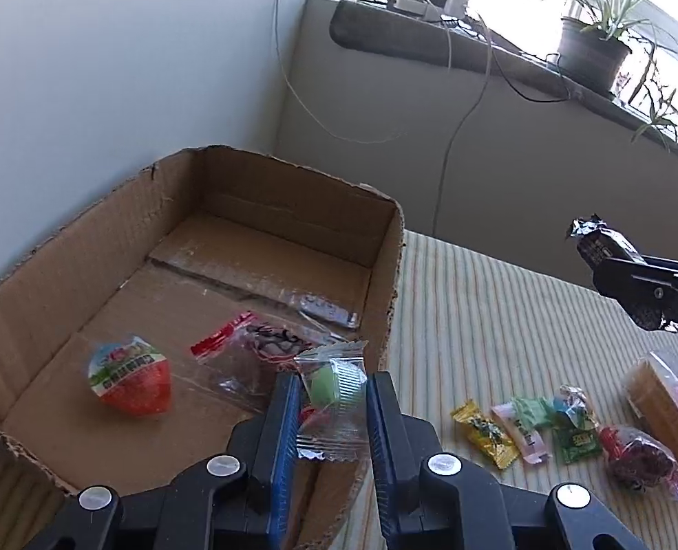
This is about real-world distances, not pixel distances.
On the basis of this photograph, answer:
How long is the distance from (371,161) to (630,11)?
0.584 meters

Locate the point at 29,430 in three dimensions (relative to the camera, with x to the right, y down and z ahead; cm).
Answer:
(-14.6, 7.3, 15.0)

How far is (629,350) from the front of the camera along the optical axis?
1.094 feet

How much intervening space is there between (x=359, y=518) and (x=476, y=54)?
647mm

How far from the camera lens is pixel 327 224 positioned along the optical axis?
0.319 m

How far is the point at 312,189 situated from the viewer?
1.012 ft

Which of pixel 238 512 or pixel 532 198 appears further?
pixel 532 198

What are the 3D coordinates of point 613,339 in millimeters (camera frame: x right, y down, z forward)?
(262, 62, 340)

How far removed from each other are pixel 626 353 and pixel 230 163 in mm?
388

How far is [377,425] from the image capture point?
9.2 centimetres

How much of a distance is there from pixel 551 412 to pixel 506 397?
0.035 meters

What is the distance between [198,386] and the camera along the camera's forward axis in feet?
0.668

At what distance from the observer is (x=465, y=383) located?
0.851 ft

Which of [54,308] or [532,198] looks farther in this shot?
[532,198]

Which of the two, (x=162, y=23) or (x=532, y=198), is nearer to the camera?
(x=162, y=23)

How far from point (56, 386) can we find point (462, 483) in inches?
7.69

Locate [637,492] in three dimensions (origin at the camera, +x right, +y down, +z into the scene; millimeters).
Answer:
(201, 146, 204)

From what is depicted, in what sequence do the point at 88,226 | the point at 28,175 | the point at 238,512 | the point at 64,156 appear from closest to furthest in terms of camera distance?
1. the point at 238,512
2. the point at 28,175
3. the point at 64,156
4. the point at 88,226

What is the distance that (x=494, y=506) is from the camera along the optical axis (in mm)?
63

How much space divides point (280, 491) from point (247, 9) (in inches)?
17.05

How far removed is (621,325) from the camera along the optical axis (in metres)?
0.364

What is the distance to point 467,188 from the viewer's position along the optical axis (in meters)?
0.698

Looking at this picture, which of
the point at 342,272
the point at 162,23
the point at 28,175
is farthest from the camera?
the point at 342,272
